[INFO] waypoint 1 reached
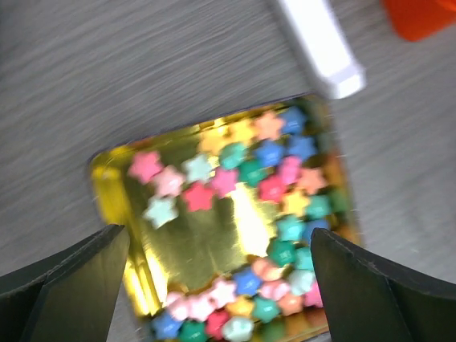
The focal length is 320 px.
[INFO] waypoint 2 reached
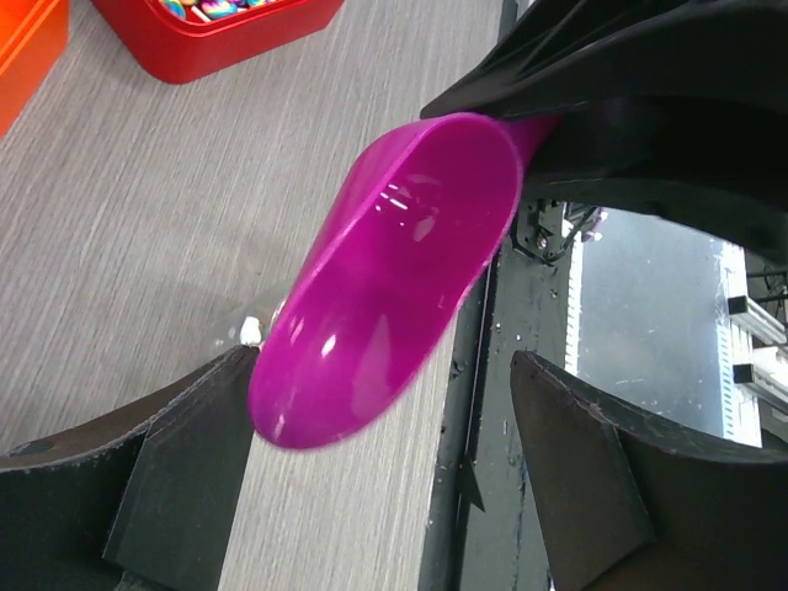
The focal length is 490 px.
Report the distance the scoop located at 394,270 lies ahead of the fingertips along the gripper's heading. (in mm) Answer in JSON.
{"estimate_mm": 33}

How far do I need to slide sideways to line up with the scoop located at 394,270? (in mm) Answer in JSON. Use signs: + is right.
{"right_mm": 3}

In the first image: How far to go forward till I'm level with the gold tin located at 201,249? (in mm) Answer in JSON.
{"estimate_mm": 47}

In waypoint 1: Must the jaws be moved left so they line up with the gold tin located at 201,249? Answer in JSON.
{"estimate": true}

